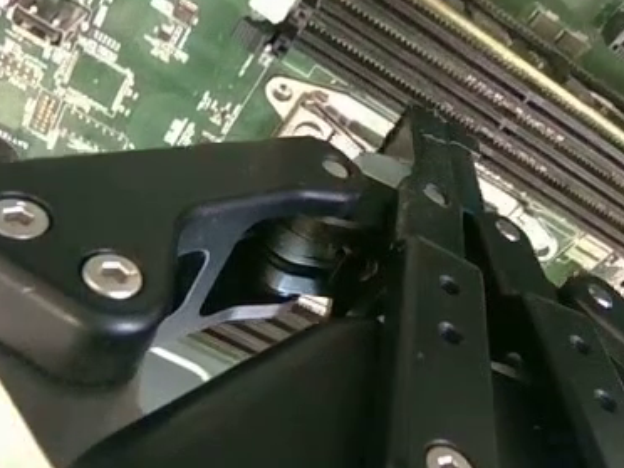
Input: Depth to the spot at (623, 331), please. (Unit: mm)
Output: 104mm
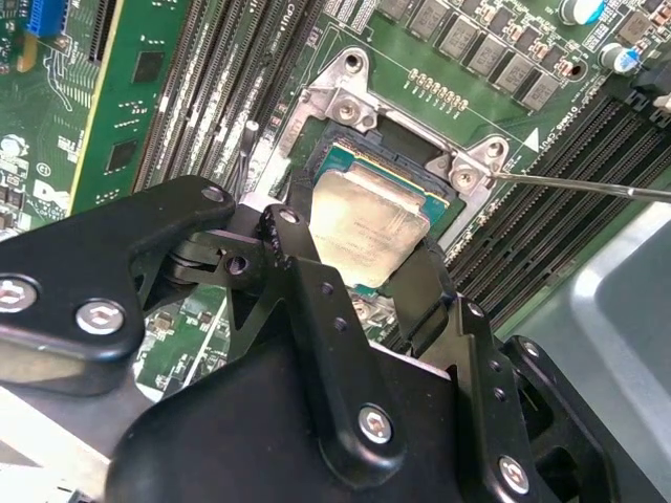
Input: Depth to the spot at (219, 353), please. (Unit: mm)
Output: 203mm
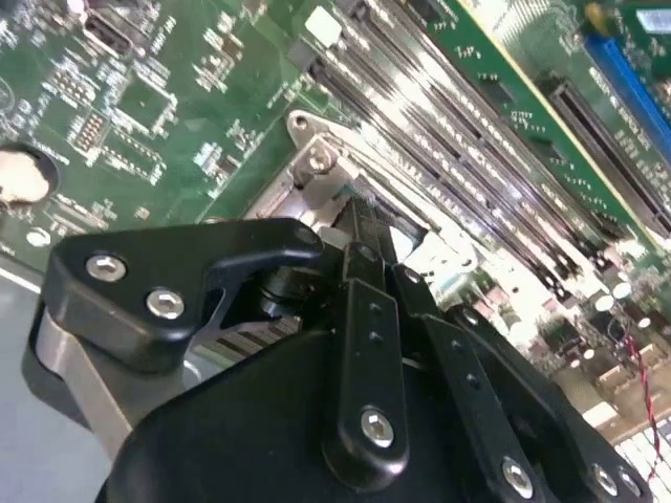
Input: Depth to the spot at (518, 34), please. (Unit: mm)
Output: 138mm
